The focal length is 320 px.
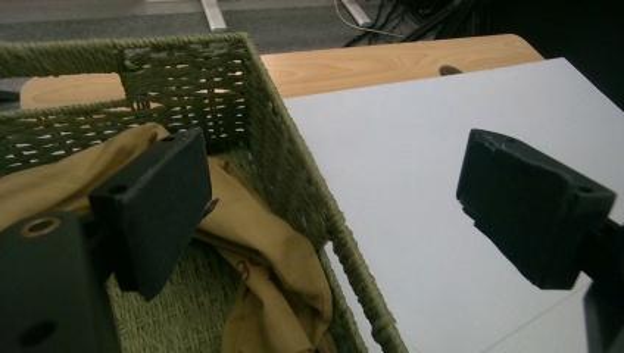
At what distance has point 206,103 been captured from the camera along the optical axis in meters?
0.256

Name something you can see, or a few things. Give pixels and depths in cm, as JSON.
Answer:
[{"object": "basket", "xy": [309, 199], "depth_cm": 18.2}, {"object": "white tabletop", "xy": [427, 147], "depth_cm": 37.1}, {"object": "tan cloth", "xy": [250, 243], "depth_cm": 17.2}]

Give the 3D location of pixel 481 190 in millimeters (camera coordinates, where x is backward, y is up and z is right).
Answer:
(-89, -4, 48)

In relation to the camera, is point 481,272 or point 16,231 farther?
point 481,272

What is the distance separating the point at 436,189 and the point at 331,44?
1408 millimetres

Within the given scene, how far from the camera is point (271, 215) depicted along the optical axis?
190 mm

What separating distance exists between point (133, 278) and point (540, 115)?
1.797 feet

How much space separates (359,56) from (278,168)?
0.312 m

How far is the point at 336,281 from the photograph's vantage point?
0.188m

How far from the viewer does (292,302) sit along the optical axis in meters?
0.192

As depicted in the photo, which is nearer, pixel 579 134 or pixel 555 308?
pixel 555 308

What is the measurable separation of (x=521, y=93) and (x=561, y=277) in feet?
1.650

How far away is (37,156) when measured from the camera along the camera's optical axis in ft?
0.780

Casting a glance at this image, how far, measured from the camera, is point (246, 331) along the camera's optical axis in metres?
0.195

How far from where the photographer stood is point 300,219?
0.209 metres

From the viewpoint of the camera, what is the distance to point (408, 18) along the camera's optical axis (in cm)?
184.0

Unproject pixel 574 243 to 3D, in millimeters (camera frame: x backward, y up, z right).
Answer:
(-69, -14, 57)

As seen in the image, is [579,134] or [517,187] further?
[579,134]
